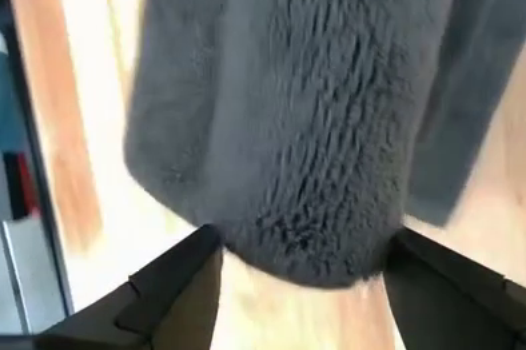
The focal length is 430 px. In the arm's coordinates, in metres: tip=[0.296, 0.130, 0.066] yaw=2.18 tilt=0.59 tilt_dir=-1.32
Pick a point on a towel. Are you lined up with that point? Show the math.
Towel: pixel (313, 24)
Where the gripper would land: (306, 244)
Offset right in the image ~ 0.006 m
Offset up in the image ~ 0.051 m
Image right, in the arm's axes = (cos(yaw), sin(yaw)) = (cos(2.18), sin(2.18)) = (-0.572, 0.820)
Image up, in the arm's axes = (-sin(yaw), cos(yaw)) = (-0.820, -0.572)
Move = offset right * image right + offset up * image up = 0.006 * (-0.572, 0.820) + 0.051 * (-0.820, -0.572) = (-0.045, -0.024) m
Goal = tip + move = (0.296, 0.130) + (-0.045, -0.024) = (0.251, 0.106) m
Length of the move = sqrt((-0.045)**2 + (-0.024)**2) = 0.051 m
Lined up (within 0.02 m)? 0.051 >= 0.02, so no
